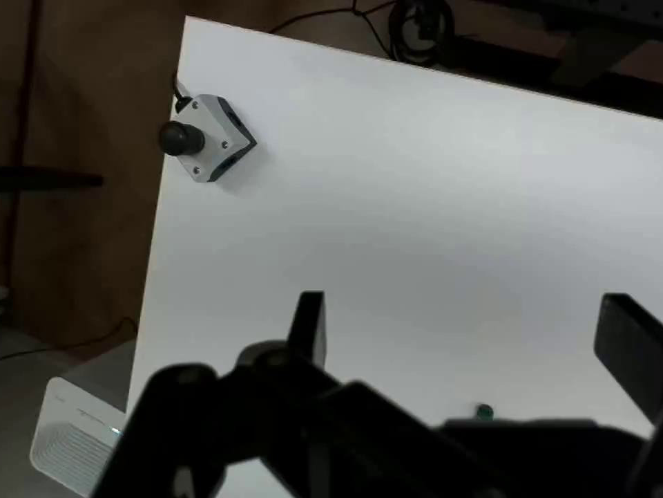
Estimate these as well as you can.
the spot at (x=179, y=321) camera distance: 71.9 centimetres
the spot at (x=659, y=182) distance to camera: 52.8 centimetres
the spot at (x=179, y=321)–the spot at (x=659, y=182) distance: 62.1 centimetres
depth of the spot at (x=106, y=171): 156.9 centimetres
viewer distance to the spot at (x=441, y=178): 58.8 centimetres
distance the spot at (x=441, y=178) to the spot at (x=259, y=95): 24.5 centimetres
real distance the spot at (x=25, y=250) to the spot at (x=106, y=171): 40.6 centimetres
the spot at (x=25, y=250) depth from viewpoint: 170.0 centimetres
